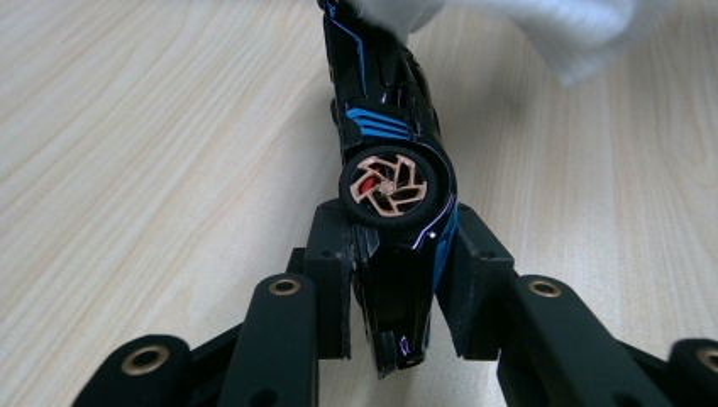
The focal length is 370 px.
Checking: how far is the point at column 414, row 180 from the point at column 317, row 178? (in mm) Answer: 92
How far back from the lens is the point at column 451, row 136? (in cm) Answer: 17.5
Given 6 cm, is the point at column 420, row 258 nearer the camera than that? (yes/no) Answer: no
